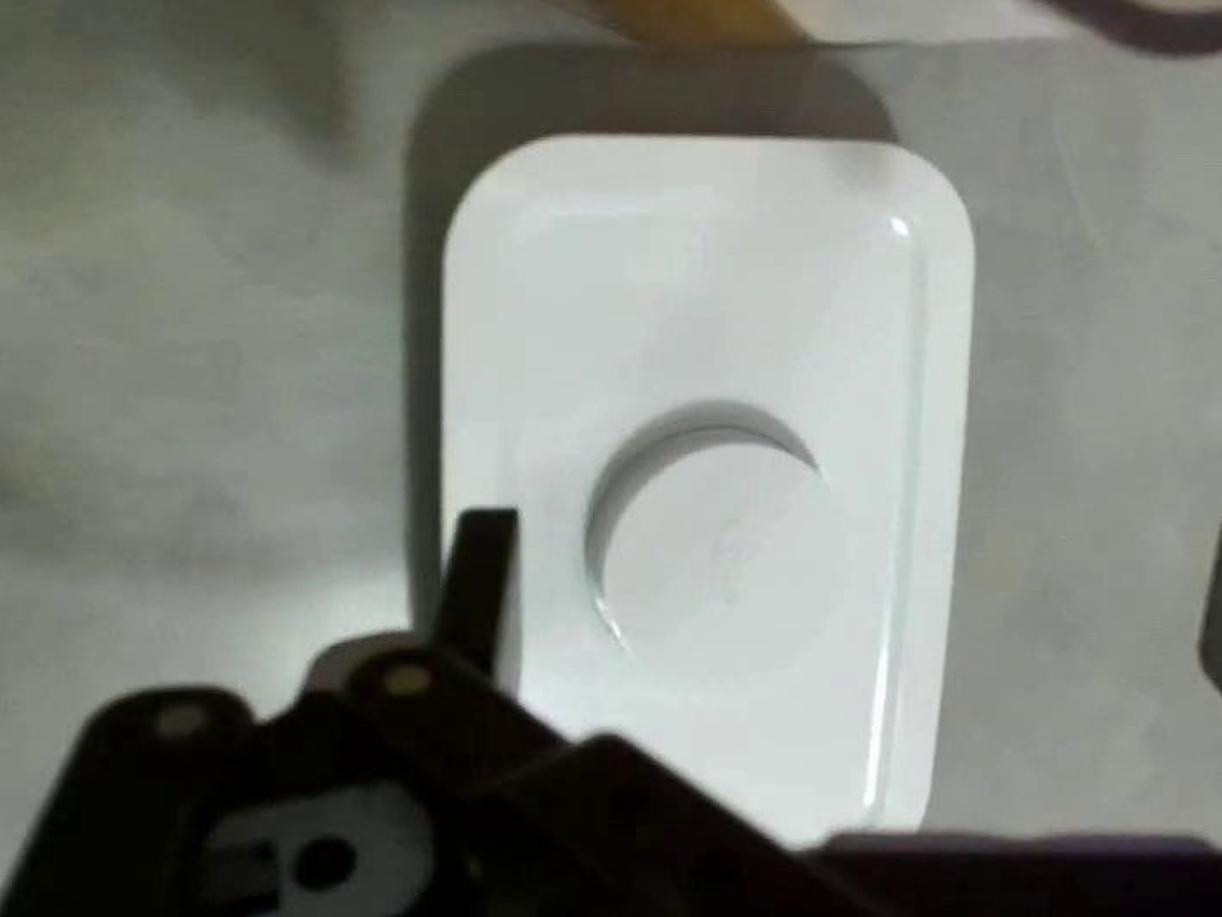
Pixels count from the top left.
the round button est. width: 0.051 meters
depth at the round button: 0.250 meters
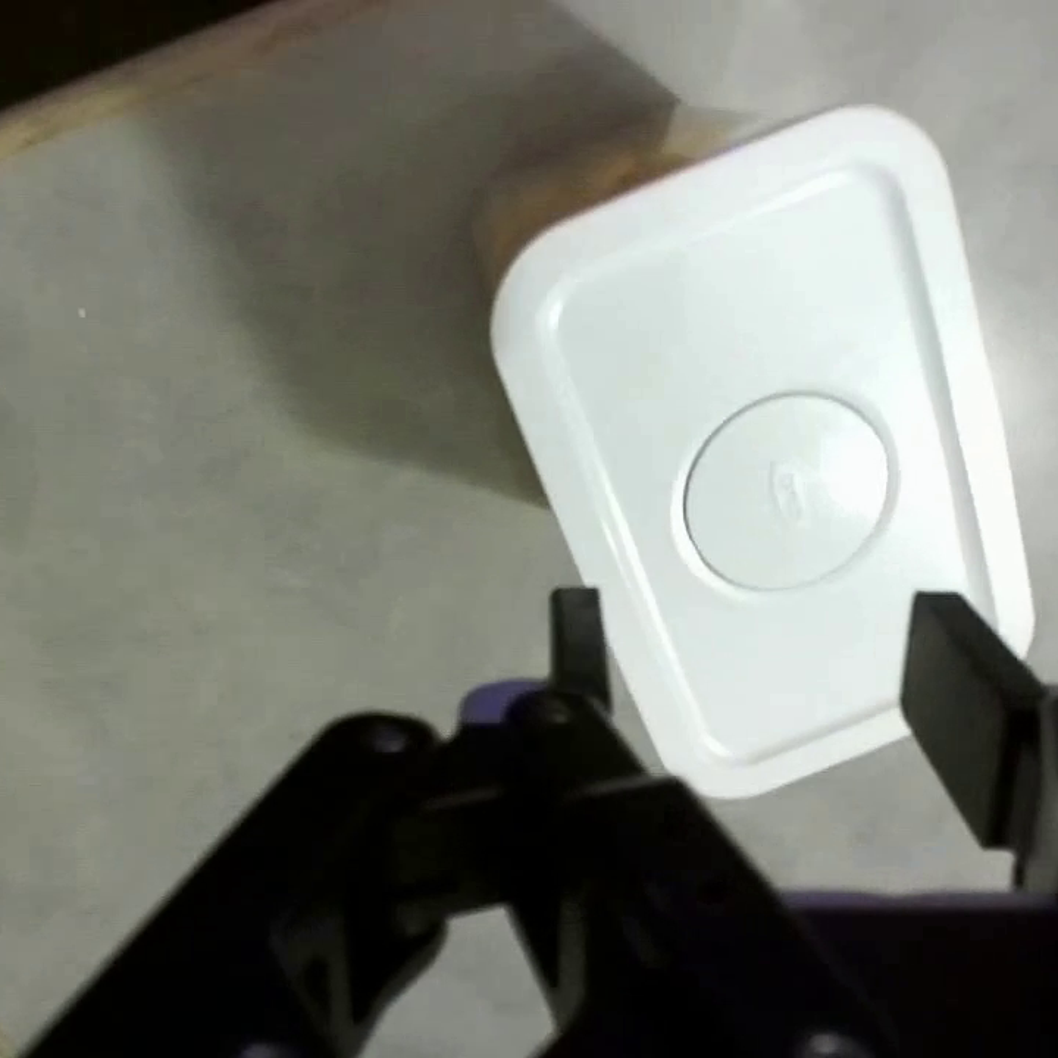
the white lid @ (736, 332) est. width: 0.105 meters
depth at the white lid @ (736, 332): 0.235 meters
